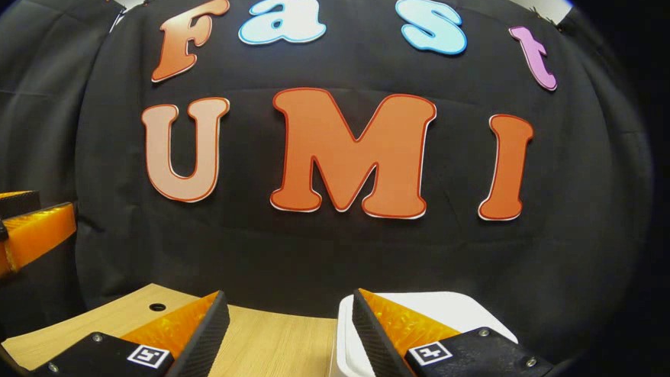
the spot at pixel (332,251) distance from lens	0.57 meters
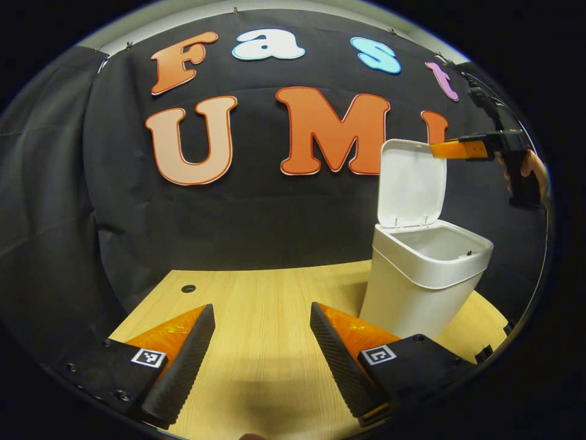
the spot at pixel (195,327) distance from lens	0.09 meters
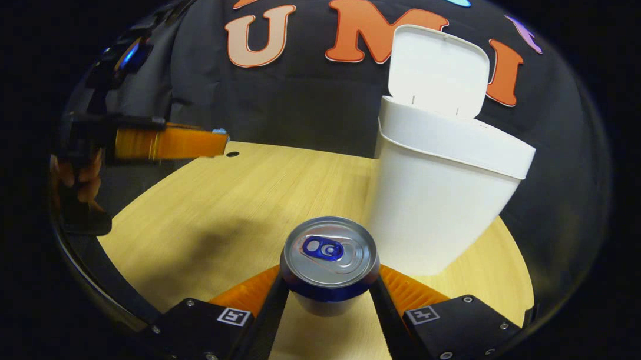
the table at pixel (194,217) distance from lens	0.39 meters
